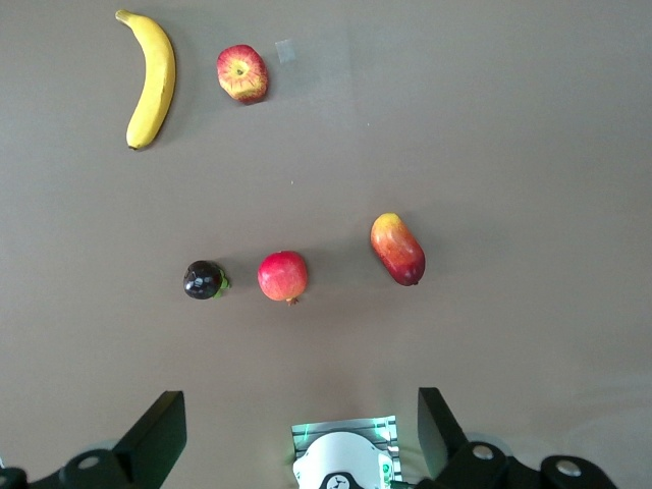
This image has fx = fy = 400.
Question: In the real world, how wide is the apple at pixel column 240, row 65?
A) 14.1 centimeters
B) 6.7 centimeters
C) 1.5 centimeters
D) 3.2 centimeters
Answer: B

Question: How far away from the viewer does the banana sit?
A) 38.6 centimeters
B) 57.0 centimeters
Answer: B

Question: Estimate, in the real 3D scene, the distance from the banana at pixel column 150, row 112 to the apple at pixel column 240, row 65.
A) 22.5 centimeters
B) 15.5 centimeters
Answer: B

